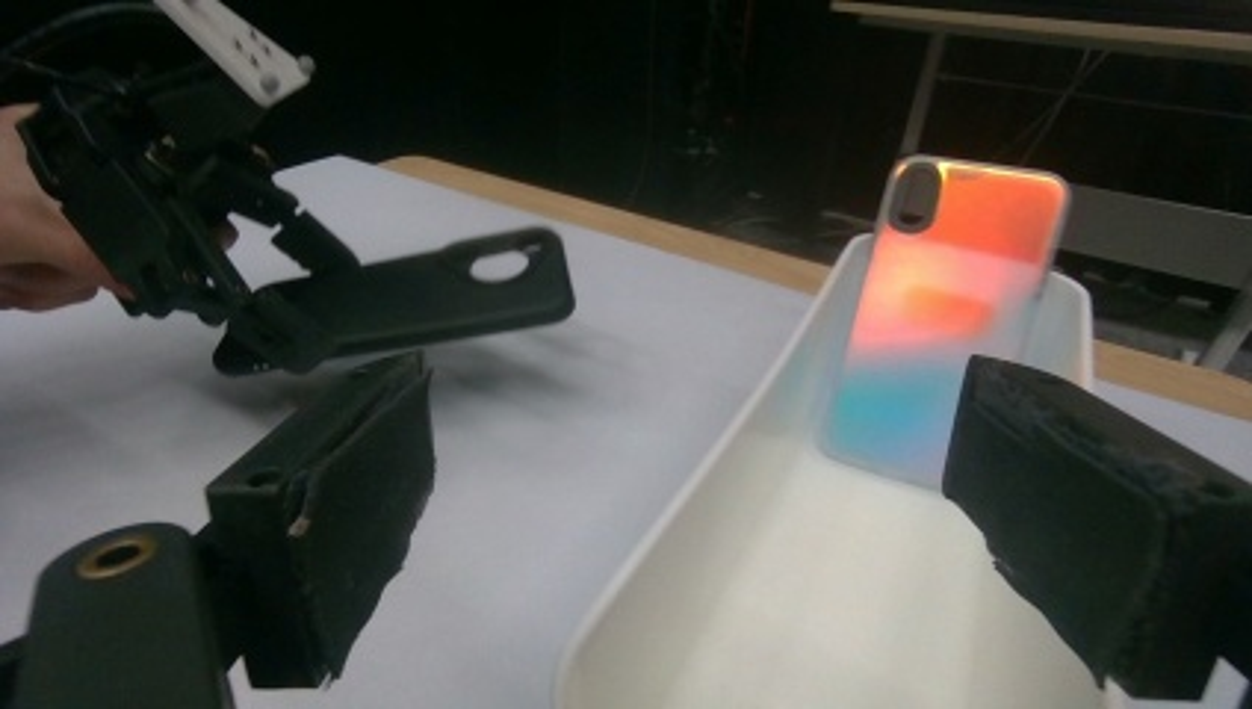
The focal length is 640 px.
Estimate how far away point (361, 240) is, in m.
0.503
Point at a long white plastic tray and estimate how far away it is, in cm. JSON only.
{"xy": [807, 592], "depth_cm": 24.8}
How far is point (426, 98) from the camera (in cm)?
160.5
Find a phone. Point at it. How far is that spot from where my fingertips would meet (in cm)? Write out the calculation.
Where the fingertips would meet: pixel (675, 390), depth ~ 11.2 cm
Phone: pixel (972, 214), depth ~ 28.3 cm
Forward = object depth - fingertip depth = 28.3 - 11.2 = 17.1 cm
Right of the fingertips ~ 14.6 cm
Down from the fingertips ~ -6.8 cm
Total distance = sqrt(forward**2 + right**2 + down**2) = sqrt(17.1**2 + 14.6**2 + (-6.8)**2) = 23.5 cm
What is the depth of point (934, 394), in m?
0.291
